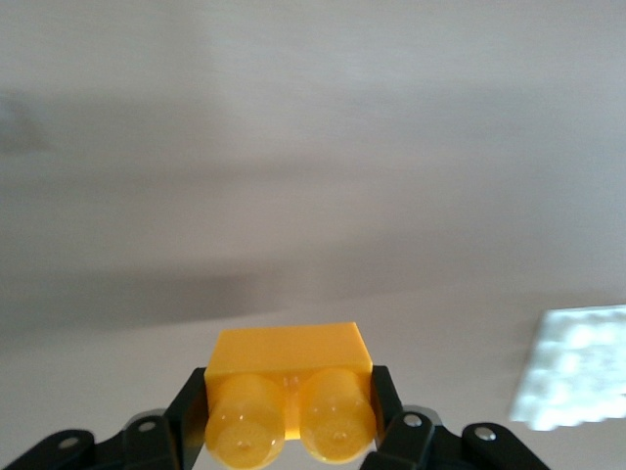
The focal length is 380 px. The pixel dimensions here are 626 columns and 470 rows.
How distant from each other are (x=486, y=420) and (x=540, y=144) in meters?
0.268

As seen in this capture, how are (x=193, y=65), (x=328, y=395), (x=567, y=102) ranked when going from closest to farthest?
(x=328, y=395)
(x=193, y=65)
(x=567, y=102)

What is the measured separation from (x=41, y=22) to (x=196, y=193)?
0.107m

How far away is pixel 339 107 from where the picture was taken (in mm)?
231

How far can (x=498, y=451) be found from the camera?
0.314 feet

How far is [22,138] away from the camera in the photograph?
0.195 metres

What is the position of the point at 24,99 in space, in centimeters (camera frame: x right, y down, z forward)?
(-14.6, -7.0, 18.9)

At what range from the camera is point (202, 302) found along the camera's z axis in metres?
0.253

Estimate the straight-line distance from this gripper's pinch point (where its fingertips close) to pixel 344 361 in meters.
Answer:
0.034

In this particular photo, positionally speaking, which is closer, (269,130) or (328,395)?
(328,395)

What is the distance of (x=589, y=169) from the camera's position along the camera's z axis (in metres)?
0.297

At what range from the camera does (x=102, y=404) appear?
0.852 feet

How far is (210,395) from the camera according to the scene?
0.456 feet

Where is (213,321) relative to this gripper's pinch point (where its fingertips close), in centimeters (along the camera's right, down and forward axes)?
(-6.0, -0.6, 9.5)

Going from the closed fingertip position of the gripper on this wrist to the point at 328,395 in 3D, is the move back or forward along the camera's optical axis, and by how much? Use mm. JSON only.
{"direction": "back", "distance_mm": 35}

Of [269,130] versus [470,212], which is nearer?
[269,130]

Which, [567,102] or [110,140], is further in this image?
[567,102]

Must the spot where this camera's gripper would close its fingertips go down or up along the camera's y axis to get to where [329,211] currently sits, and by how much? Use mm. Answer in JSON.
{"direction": "up", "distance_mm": 81}

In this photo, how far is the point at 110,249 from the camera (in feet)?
0.737

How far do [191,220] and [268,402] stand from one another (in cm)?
13.8

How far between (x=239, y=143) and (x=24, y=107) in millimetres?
108

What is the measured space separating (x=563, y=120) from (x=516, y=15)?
0.086 metres

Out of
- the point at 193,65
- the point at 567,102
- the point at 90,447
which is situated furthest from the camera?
the point at 567,102

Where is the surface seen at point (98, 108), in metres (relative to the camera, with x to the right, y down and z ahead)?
(-0.115, -0.069, 0.198)

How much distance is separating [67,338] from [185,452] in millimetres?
160

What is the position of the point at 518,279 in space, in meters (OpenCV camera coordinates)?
(0.171, 0.034, 0.318)

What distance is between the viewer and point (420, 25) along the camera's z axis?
0.226 m
